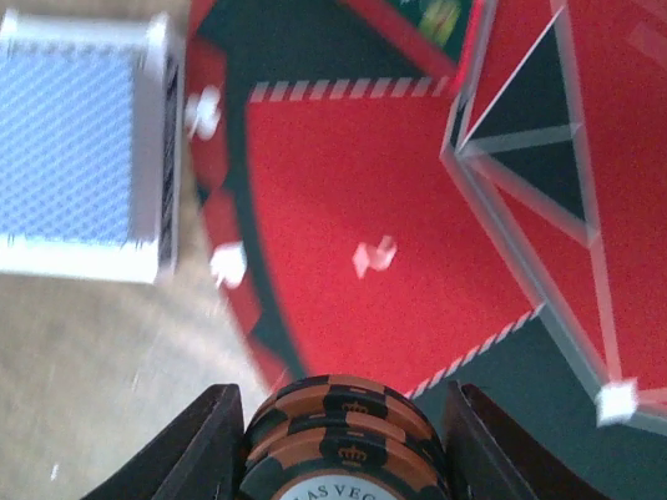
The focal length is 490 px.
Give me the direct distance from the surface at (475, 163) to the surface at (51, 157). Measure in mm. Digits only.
146

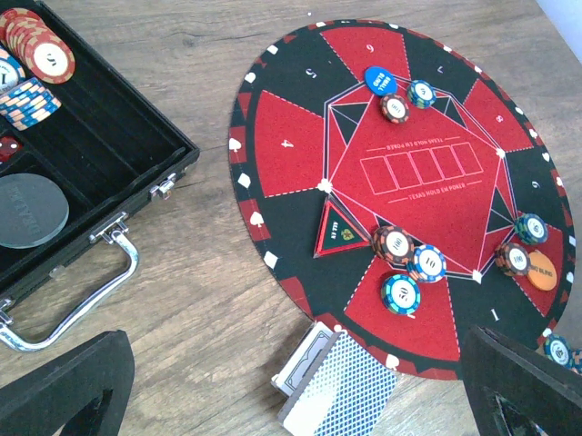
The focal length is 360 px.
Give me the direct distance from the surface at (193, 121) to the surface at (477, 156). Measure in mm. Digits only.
375

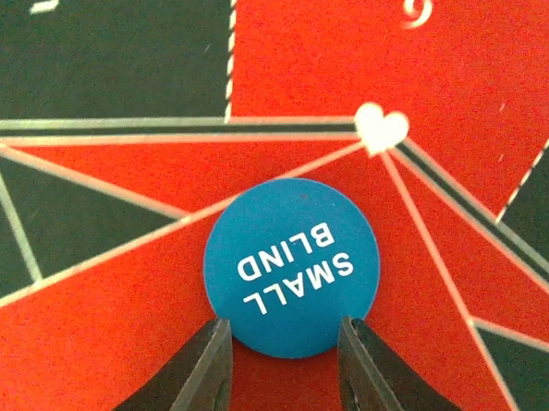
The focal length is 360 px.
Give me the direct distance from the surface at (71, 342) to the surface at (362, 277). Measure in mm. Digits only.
79

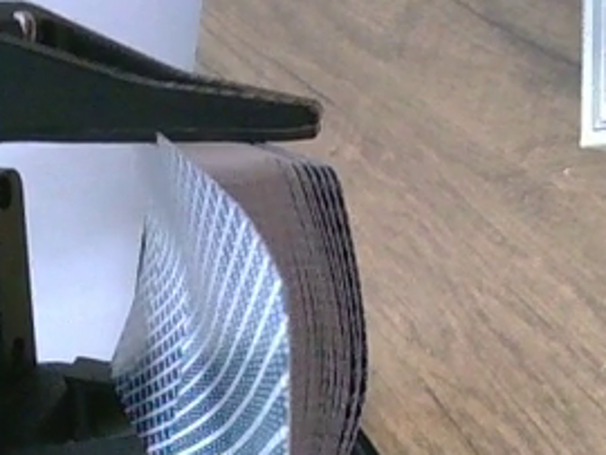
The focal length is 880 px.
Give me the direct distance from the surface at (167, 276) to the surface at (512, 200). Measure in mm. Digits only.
177

